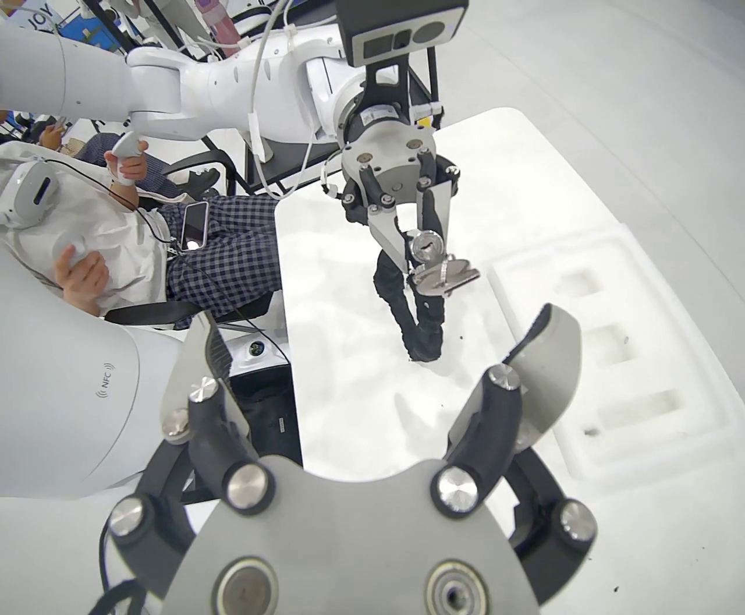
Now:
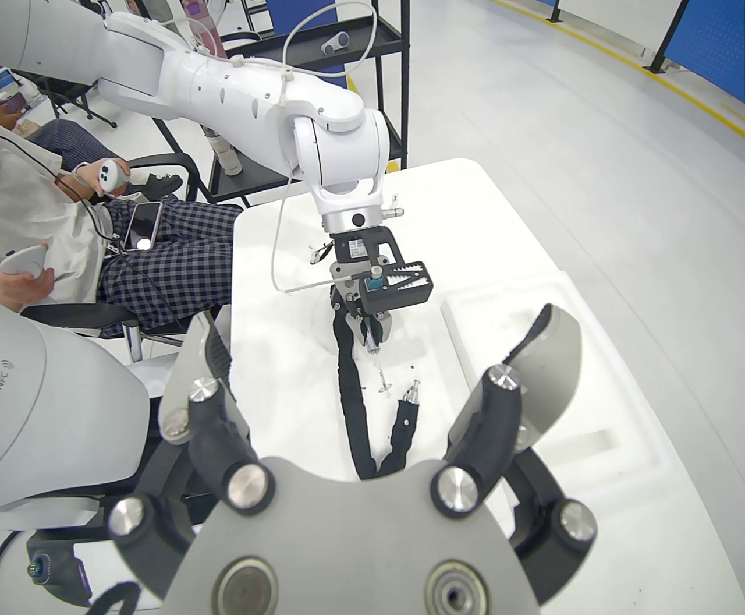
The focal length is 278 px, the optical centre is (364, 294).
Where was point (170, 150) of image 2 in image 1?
[206, 149]
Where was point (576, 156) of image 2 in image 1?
[632, 83]
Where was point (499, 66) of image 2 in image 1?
out of view
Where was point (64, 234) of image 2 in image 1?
[130, 243]
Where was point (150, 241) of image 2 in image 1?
[202, 240]
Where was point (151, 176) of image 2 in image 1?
[191, 173]
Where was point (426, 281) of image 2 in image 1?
moved
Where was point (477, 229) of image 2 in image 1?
[521, 186]
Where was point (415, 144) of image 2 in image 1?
[447, 98]
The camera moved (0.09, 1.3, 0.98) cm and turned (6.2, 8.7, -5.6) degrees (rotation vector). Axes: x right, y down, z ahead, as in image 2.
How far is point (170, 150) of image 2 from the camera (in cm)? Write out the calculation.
In image 1: (206, 149)
Lens distortion: too large to triangulate
Depth by eye: about 207.7 cm
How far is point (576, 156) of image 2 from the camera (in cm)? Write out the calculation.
In image 1: (632, 83)
Lens distortion: too large to triangulate
Depth by eye: about 149.8 cm
